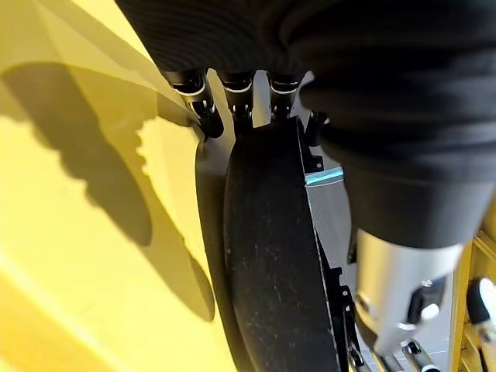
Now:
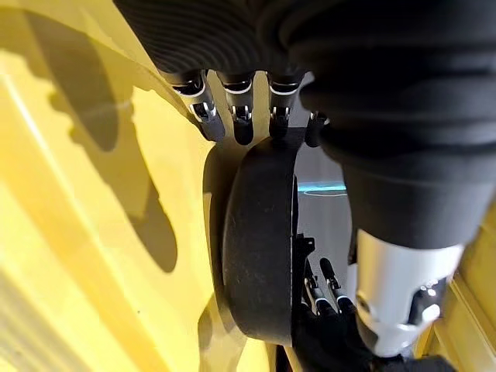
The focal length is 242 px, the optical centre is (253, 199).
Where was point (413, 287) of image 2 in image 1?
on the gripper
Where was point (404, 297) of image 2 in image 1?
on the gripper
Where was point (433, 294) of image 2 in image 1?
on the gripper
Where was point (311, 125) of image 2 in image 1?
on the gripper
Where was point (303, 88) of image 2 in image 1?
on the gripper
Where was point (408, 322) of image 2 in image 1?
on the gripper
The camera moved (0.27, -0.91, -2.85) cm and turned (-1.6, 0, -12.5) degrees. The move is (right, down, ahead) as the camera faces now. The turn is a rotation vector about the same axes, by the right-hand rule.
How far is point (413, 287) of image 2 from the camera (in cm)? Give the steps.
In image 1: it moves with the camera, so can't triangulate
Estimated depth ≈ 7.0 cm
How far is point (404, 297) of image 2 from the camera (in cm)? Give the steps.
In image 1: it moves with the camera, so can't triangulate
Estimated depth ≈ 7.4 cm
